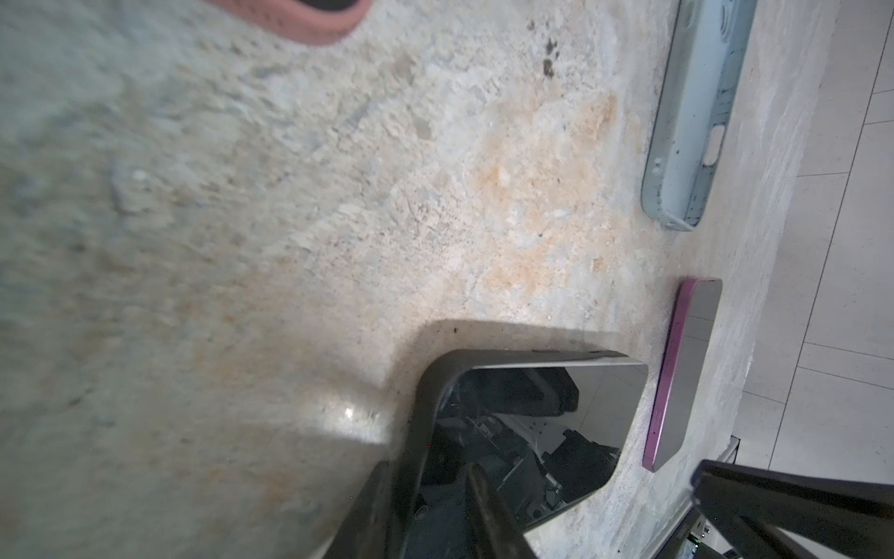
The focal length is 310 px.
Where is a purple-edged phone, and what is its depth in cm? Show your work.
Pixel: (700, 292)
Edge pixels: (655, 471), (703, 278)
Span in pixels = √((703 - 655)² + (471 - 278)²) = 199 px
True span ≈ 14.8 cm
Distance from the camera = focal length × true span / span in pixels = 310 × 14.8 / 199 = 23.1 cm
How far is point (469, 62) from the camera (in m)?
0.089
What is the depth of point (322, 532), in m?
0.087
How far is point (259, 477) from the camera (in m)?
0.075
